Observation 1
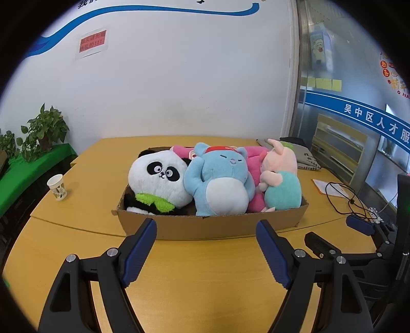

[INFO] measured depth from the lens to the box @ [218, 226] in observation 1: 30.2 centimetres.
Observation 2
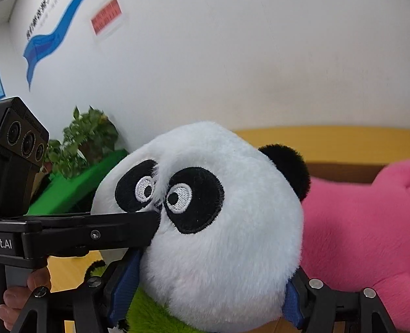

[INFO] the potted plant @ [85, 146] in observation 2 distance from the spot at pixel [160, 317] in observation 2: 111.7 centimetres.
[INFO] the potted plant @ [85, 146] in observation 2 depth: 98.2 centimetres.
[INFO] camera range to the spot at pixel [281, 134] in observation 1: 103.2 centimetres.
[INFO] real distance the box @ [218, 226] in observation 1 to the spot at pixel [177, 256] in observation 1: 10.1 centimetres.
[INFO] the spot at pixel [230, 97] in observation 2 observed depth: 71.4 centimetres.
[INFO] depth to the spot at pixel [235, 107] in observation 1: 91.5 centimetres.
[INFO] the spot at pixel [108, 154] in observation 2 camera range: 108.7 centimetres.
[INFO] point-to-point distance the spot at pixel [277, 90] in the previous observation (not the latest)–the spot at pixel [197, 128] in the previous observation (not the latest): 61.1 centimetres.
